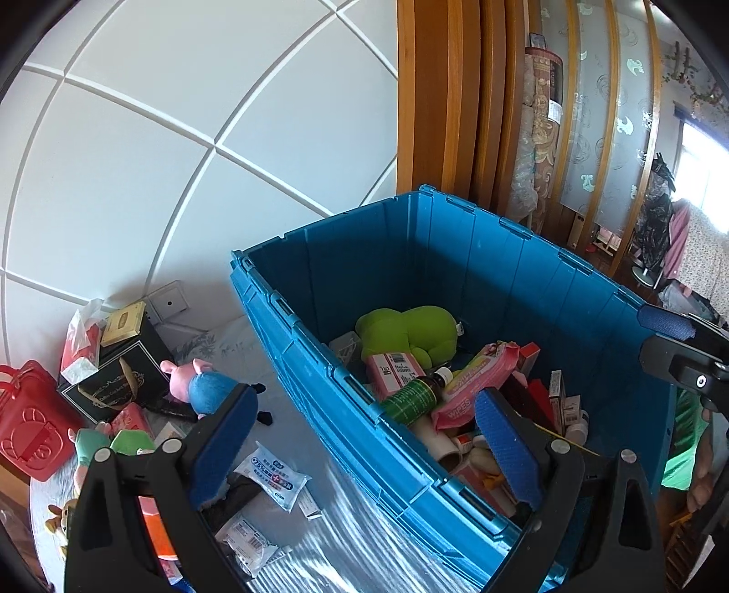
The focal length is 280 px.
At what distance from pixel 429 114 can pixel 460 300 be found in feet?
1.497

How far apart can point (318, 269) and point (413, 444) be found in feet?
1.171

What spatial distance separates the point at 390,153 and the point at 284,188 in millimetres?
313

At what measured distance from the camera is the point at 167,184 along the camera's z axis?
16.41 inches

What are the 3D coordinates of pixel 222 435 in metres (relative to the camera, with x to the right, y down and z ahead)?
(-0.048, 0.042, 0.079)

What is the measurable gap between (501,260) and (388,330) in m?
0.249

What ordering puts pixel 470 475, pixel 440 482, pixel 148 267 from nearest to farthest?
pixel 440 482, pixel 470 475, pixel 148 267

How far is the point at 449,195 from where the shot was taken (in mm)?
493

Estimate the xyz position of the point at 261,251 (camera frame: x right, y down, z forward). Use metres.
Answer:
(-0.150, -0.086, 0.386)

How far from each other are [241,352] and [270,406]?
6.71 inches

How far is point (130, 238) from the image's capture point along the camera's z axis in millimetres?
416

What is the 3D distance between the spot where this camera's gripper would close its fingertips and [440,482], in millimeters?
91

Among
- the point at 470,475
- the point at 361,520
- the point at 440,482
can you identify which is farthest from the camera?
the point at 361,520

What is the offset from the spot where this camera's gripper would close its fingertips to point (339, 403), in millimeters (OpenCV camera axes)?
(-19, 39, 82)

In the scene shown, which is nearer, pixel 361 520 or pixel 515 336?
pixel 361 520

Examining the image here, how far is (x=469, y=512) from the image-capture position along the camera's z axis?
13.5 cm

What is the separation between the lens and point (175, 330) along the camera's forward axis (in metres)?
0.592

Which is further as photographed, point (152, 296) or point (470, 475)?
point (152, 296)

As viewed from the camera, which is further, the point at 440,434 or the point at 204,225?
the point at 204,225

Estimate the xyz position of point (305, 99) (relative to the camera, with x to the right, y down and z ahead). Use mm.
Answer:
(-126, -457, 477)

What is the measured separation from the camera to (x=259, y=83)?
0.400 meters

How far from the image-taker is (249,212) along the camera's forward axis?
1.861 ft

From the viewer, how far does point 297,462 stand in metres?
0.428

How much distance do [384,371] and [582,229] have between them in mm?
1371

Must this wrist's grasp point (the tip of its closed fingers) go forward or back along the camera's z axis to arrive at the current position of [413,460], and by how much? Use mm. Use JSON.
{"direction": "forward", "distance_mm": 29}

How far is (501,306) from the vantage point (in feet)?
1.600

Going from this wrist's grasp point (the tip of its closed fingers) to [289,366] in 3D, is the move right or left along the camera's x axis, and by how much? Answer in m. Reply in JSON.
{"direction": "left", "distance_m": 0.069}
